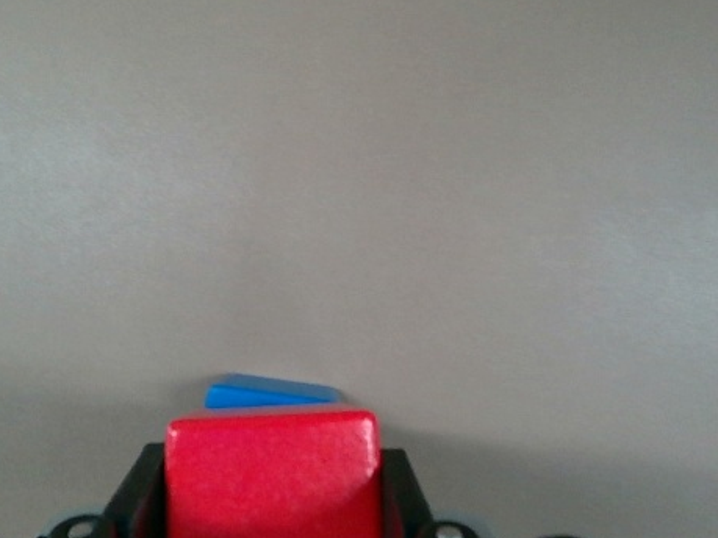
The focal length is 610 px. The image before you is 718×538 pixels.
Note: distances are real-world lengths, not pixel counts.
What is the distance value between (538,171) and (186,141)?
158 mm

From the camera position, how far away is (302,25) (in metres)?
0.27

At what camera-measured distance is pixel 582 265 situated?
274 millimetres

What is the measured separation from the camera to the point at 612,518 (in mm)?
267

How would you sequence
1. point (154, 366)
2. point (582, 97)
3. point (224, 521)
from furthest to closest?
1. point (582, 97)
2. point (154, 366)
3. point (224, 521)

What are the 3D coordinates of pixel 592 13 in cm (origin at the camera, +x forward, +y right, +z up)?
(28.3, 10.7, 11.8)

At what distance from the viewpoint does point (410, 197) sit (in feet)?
0.89

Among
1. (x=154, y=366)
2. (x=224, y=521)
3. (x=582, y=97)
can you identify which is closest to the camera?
(x=224, y=521)

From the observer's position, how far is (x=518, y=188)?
0.901 feet

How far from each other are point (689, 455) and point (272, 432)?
21.1 centimetres

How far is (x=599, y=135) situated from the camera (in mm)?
279

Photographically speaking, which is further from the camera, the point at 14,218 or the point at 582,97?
the point at 582,97

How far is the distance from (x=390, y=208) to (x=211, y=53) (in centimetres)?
10.7

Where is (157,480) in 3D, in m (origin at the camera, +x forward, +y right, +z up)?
(0.138, -0.047, -0.049)

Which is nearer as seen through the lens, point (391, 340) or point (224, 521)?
point (224, 521)

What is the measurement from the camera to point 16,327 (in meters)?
0.26

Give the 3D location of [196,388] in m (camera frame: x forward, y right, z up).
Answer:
(0.258, -0.071, -0.052)

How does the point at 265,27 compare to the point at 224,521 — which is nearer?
the point at 224,521

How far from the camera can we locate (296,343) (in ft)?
0.86

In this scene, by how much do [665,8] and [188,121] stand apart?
22.6 centimetres

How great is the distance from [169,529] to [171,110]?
0.19 metres

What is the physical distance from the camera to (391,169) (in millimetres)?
271

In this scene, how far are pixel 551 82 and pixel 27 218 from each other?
243 millimetres
